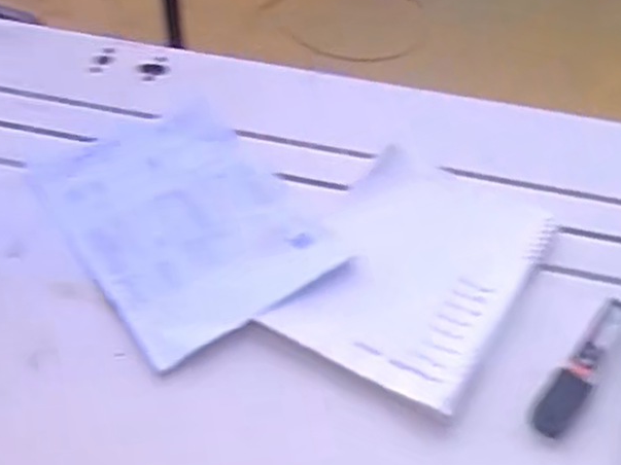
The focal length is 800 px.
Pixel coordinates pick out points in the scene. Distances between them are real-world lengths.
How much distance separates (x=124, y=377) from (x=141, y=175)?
9.28 inches

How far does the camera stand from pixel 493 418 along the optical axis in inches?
25.64

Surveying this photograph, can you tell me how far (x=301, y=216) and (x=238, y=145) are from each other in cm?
13.6

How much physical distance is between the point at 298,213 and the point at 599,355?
30.8 cm

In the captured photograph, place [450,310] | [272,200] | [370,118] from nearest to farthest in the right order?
[450,310]
[272,200]
[370,118]

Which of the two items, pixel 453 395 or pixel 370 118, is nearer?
pixel 453 395

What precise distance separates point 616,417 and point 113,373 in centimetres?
41.7

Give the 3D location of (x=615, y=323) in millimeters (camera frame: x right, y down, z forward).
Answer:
(271, 81, 715)

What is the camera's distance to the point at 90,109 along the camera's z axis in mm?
889

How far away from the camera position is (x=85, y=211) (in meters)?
0.787

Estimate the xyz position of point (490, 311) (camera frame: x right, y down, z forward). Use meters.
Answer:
(0.161, 0.071, 0.720)

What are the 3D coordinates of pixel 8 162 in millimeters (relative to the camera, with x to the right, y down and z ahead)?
(-313, -73, 837)

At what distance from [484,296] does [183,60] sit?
0.456m

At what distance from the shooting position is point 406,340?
692 millimetres

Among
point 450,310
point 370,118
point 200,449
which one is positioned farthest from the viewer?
point 370,118

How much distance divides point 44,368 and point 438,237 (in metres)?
0.370

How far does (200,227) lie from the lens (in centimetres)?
78.2

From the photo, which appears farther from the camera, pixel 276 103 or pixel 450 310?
pixel 276 103

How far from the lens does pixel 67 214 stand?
0.788 metres

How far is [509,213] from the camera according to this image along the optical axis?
0.794 m

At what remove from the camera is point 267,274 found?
0.735 meters

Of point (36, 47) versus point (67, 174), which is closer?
point (67, 174)

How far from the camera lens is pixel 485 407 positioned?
65.5 centimetres
